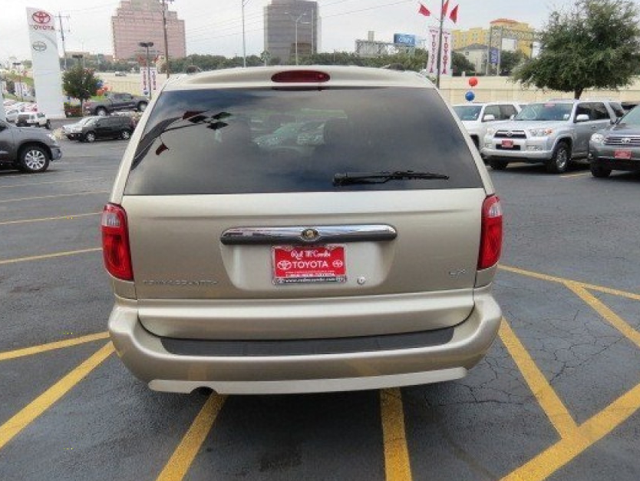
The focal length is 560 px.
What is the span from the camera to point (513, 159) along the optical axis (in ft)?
46.6

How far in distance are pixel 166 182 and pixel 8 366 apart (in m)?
2.30

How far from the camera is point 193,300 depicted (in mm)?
2511

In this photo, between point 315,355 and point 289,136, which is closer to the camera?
point 315,355

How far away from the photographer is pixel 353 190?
8.28 feet

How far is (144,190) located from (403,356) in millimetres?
1402

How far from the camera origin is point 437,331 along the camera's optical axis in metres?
2.65

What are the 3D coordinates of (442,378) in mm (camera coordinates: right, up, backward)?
(581, -655, -2654)

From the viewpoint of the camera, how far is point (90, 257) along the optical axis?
661 centimetres

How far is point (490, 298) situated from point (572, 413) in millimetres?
1096

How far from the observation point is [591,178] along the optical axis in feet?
42.9

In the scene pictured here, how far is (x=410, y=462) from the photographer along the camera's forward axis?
2832 millimetres

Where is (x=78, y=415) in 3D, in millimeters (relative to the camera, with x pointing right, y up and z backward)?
(-1419, -1026, -3216)

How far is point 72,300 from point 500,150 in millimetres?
11950

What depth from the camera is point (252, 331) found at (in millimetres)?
2490

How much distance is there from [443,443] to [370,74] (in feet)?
6.57

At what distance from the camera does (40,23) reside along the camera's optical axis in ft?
175

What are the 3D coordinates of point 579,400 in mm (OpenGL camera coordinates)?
(1576, -972, -3416)

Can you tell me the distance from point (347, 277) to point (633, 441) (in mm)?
1837
